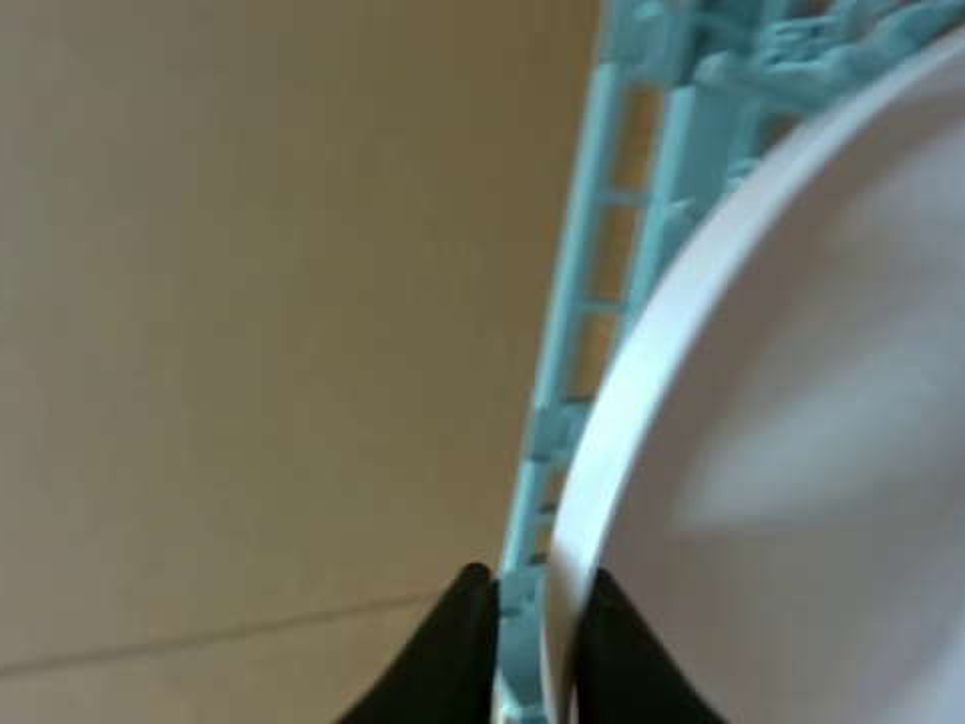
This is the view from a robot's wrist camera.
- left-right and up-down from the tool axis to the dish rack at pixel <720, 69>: right: 8cm and up: 6cm
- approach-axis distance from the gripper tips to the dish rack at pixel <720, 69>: 25cm
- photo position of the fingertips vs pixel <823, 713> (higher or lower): higher
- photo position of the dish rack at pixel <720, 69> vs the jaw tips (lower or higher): higher
